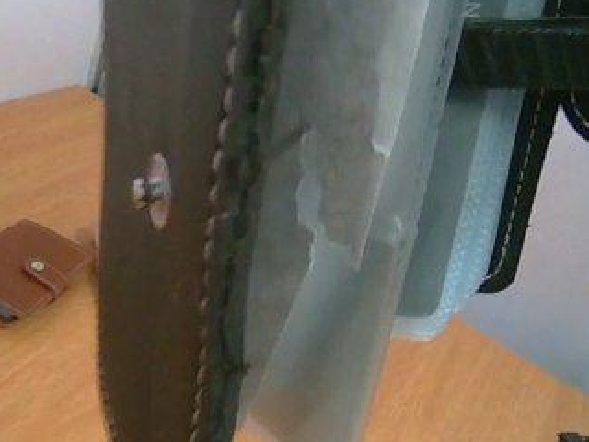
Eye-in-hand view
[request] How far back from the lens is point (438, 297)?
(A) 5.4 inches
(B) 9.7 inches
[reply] A
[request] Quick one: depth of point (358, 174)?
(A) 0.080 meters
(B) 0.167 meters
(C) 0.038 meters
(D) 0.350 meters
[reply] A
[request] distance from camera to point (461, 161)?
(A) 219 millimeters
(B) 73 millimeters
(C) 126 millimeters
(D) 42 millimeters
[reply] C
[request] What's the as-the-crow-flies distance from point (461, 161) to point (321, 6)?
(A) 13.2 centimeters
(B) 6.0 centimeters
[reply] B
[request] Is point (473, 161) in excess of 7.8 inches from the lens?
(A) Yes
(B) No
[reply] B
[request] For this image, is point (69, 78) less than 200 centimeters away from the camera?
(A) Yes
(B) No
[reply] A
